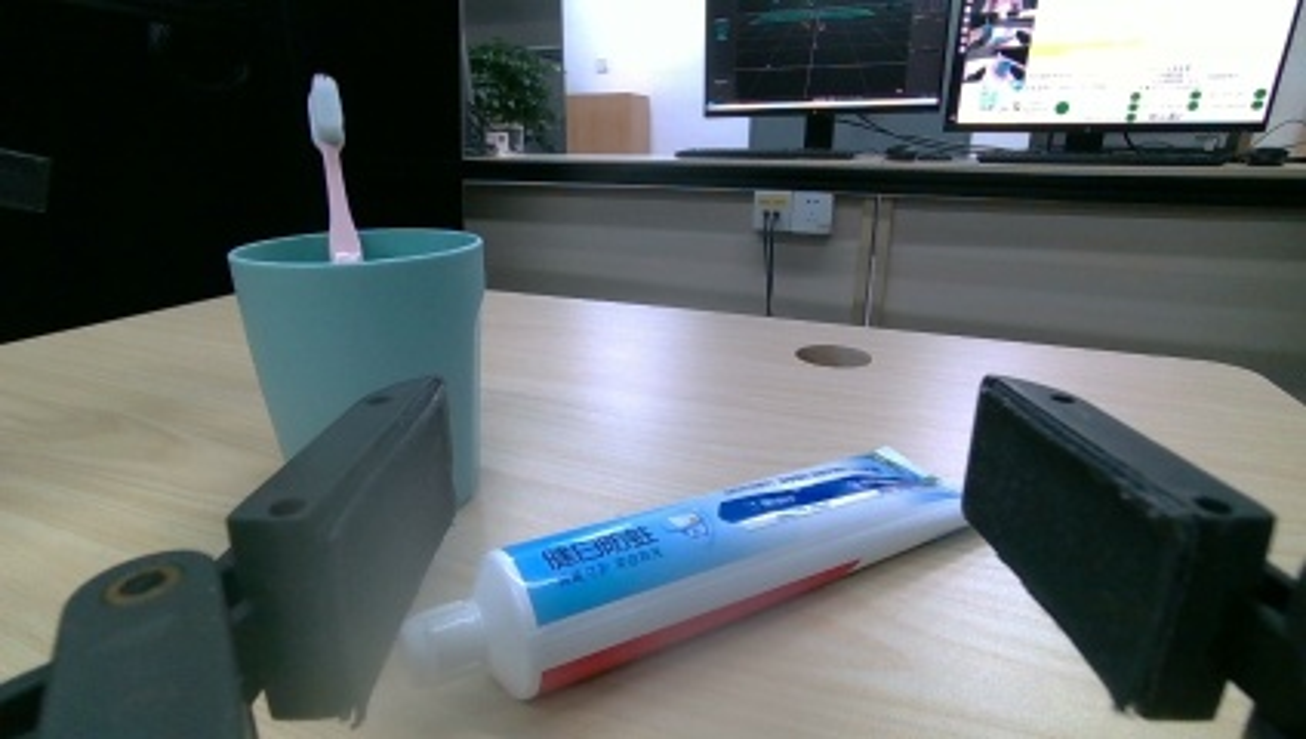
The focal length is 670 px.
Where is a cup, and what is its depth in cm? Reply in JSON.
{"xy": [365, 331], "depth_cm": 21.3}
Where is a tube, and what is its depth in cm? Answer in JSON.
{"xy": [694, 561], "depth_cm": 18.3}
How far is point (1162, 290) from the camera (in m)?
1.26
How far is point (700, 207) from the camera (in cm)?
149.7
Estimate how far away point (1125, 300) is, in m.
1.28
